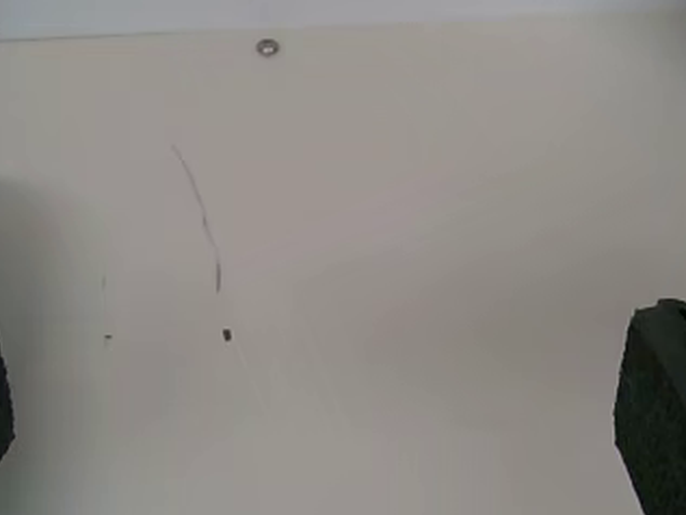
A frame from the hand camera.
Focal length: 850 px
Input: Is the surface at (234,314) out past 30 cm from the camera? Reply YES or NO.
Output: YES.
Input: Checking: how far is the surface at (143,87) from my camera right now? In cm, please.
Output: Around 51.3 cm.
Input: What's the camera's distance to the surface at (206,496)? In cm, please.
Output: Around 37.9 cm.
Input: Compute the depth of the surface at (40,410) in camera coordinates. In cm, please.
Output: Around 39.7 cm.
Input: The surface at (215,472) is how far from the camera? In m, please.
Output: Around 0.385 m.
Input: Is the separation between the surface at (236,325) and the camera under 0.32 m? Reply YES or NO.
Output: NO.
